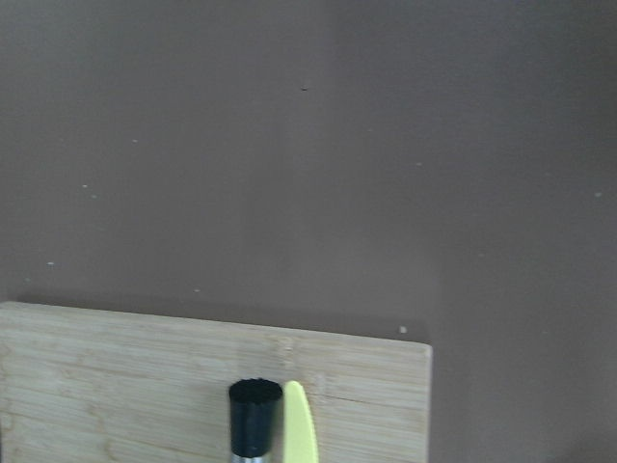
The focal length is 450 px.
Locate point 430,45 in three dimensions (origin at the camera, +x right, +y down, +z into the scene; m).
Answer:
(0.068, -0.104, 0.253)

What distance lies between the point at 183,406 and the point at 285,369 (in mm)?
80

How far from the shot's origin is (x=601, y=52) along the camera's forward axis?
227 millimetres

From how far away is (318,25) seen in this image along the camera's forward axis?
272 millimetres

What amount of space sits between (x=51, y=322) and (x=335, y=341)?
0.714 feet

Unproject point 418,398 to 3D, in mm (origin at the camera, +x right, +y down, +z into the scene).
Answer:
(61, 95, 251)

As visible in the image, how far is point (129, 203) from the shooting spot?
324 millimetres

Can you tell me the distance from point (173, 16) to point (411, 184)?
0.650 feet

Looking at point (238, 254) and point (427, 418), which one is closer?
point (427, 418)

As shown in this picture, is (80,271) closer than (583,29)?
No

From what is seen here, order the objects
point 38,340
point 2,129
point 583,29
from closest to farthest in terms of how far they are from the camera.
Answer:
point 583,29 < point 38,340 < point 2,129

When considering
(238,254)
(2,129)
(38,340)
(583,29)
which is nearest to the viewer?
(583,29)

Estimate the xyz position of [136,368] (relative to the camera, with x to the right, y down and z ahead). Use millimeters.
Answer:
(-120, 96, 309)

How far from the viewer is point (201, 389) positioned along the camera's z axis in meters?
0.293

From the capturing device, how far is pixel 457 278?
0.840 ft

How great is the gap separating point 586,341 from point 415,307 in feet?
0.296

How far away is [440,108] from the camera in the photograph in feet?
0.830

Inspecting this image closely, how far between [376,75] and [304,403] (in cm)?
19.8

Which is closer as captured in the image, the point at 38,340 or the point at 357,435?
the point at 357,435

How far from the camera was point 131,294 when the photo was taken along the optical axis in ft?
1.075

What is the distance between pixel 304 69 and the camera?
0.909 ft

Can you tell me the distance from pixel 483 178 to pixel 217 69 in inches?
7.18

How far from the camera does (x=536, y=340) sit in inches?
9.64
